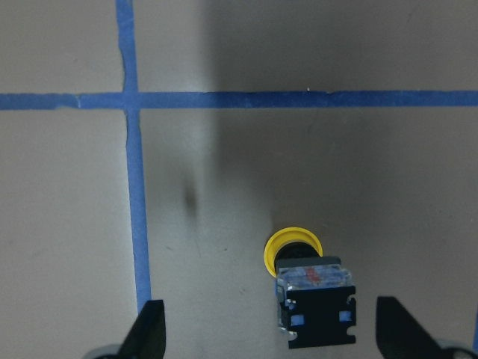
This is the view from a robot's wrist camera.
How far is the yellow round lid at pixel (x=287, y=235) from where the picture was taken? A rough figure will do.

around 9 in

